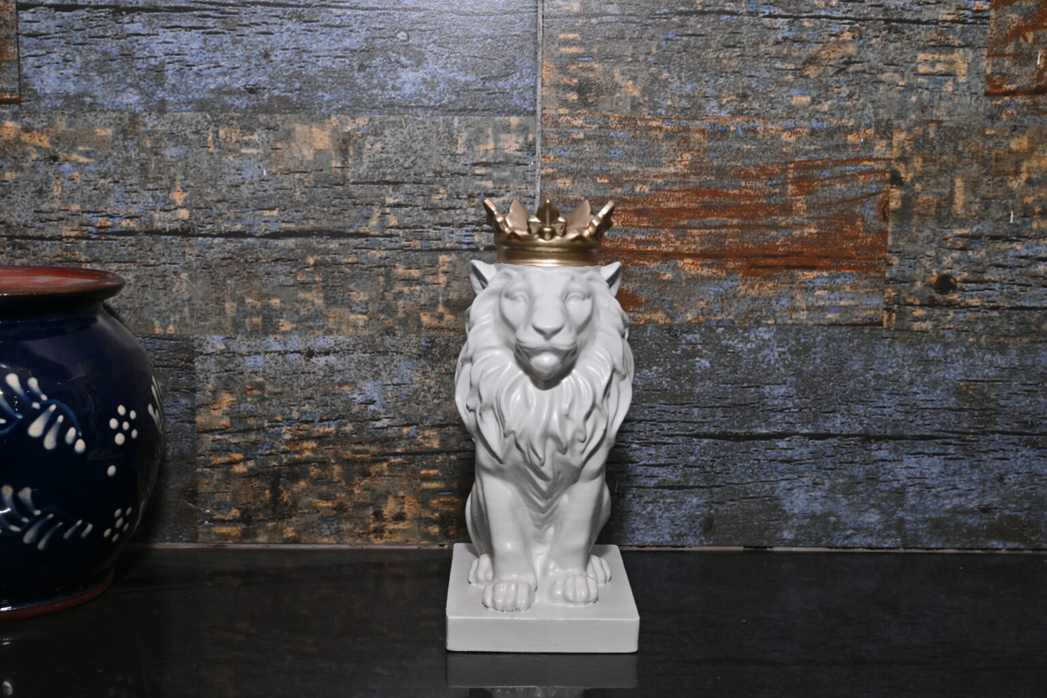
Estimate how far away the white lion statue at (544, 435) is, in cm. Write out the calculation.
Endpoints: (524, 265), (524, 611)
Physical span ~ 18.1 cm
Apparent span = 611 - 265 = 346 px
Focal length ~ 1250 px
Distance from the camera = focal length * physical span / apparent span = 1250 * 18.1 / 346 = 65.4 cm
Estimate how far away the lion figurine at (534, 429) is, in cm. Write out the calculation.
Endpoints: (518, 201), (518, 610)
Physical span ~ 21.4 cm
Apparent span = 610 - 201 = 409 px
Distance from the camera = focal length * physical span / apparent span = 1250 * 21.4 / 409 = 65.4 cm
